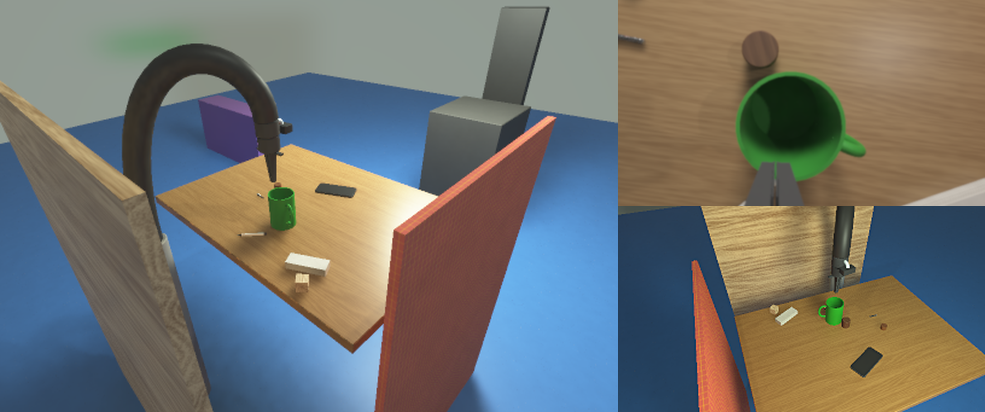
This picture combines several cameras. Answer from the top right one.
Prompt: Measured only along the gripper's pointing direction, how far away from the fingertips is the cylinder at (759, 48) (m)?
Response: 0.111 m.

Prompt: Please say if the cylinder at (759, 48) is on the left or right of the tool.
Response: Easy: left.

